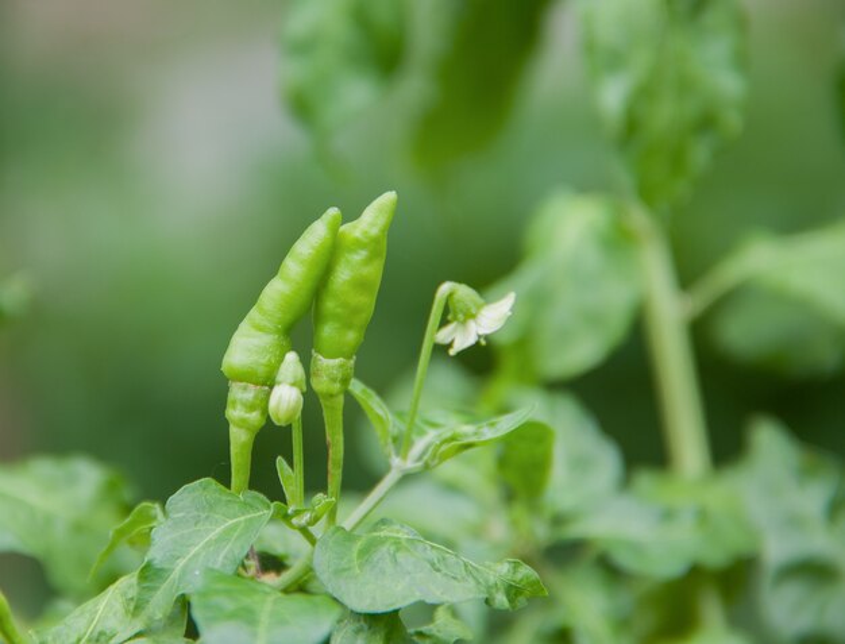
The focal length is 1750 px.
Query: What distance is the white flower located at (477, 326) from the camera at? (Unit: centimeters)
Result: Roughly 29.9 cm
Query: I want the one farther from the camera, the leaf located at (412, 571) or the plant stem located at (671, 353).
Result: The plant stem
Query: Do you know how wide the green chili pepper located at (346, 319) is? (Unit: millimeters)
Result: Roughly 8 mm
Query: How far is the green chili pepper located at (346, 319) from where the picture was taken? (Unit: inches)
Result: Roughly 11.3 in
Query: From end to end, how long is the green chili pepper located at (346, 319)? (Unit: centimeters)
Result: Roughly 5.4 cm
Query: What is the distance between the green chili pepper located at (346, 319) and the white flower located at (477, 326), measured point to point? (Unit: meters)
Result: Roughly 0.025 m
